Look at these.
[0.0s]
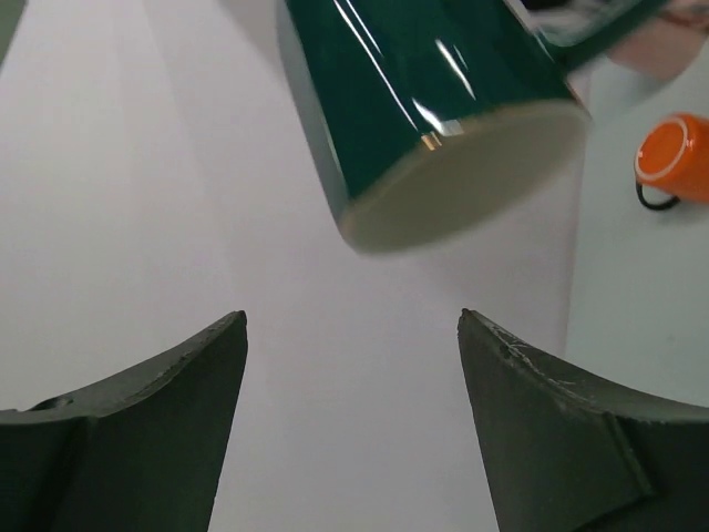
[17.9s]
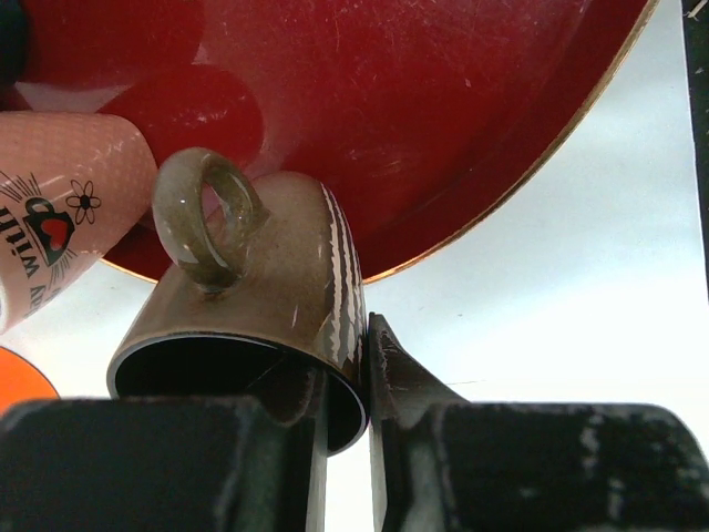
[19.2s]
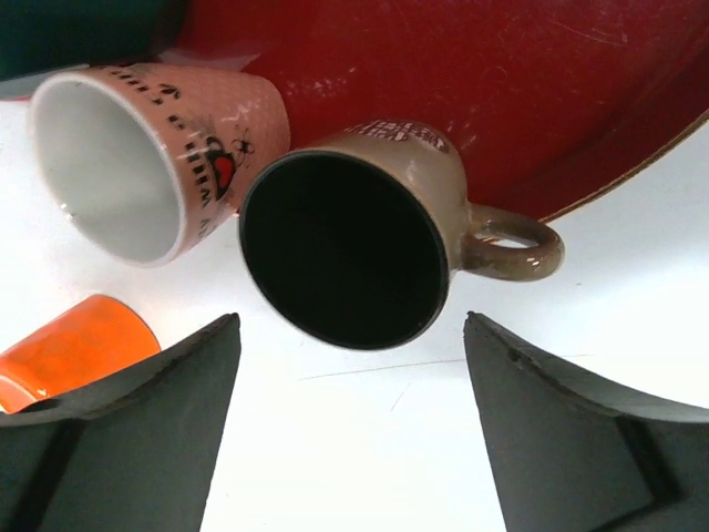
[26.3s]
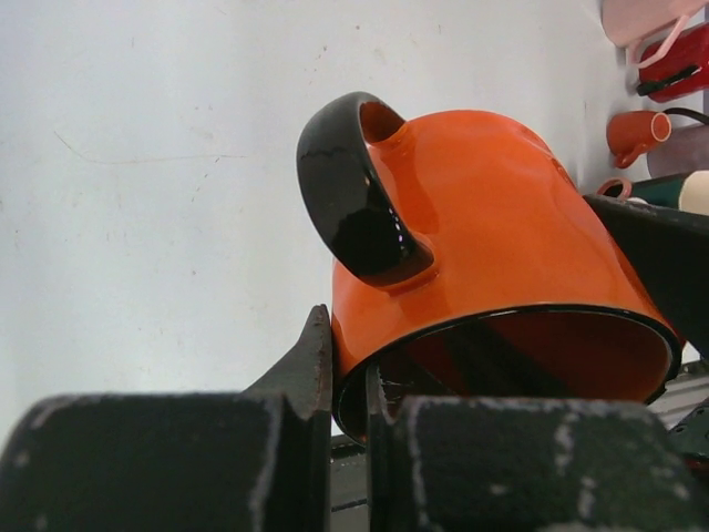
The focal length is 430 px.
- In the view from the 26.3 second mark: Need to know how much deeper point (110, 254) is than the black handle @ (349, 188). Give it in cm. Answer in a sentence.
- Subtracting the depth of the black handle @ (349, 188) from that of point (110, 254) gives 31.4 cm.
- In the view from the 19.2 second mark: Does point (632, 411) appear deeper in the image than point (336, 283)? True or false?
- false
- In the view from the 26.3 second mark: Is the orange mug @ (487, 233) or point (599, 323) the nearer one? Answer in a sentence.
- Between the orange mug @ (487, 233) and point (599, 323), the one more in the foreground is the orange mug @ (487, 233).
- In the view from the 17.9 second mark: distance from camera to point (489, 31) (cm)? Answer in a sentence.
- The camera is separated from point (489, 31) by 14.1 cm.
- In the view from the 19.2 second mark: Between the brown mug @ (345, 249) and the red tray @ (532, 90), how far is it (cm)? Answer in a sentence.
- The 3D distance between the red tray @ (532, 90) and the brown mug @ (345, 249) comes to 9.5 cm.
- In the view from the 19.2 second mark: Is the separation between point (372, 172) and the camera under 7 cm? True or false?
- false
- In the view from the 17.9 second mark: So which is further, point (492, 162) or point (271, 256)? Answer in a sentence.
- Measured from the camera, the farther of point (492, 162) and point (271, 256) is point (492, 162).
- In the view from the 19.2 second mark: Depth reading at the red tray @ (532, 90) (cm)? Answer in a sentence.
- Along the camera's viewing axis, the red tray @ (532, 90) is 16.5 cm out.
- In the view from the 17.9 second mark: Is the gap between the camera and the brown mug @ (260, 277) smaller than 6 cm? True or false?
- false
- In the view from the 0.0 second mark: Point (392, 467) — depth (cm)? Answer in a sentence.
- The distance from the camera to point (392, 467) comes out to 62.1 cm.
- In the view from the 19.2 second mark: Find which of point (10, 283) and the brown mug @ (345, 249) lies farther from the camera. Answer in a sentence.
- Of point (10, 283) and the brown mug @ (345, 249), the one sitting further away is point (10, 283).
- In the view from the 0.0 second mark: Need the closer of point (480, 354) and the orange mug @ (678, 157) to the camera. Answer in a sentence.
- In the comparison between point (480, 354) and the orange mug @ (678, 157), the closer to the camera is point (480, 354).
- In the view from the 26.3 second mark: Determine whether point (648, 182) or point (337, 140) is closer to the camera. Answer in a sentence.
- Comparing point (648, 182) and point (337, 140), the smaller distance from the camera belongs to point (337, 140).
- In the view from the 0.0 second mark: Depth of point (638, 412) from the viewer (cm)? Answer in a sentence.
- The z-distance from the camera to point (638, 412) is 6.1 cm.
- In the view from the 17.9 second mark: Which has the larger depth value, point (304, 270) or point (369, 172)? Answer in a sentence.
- Between point (304, 270) and point (369, 172), the greater distance from the camera belongs to point (369, 172).
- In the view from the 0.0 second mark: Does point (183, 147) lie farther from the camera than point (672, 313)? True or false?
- true
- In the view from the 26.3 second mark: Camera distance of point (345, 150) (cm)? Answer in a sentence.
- The distance between the lens and point (345, 150) is 8.8 cm.
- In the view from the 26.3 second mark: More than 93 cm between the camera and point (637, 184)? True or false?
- false
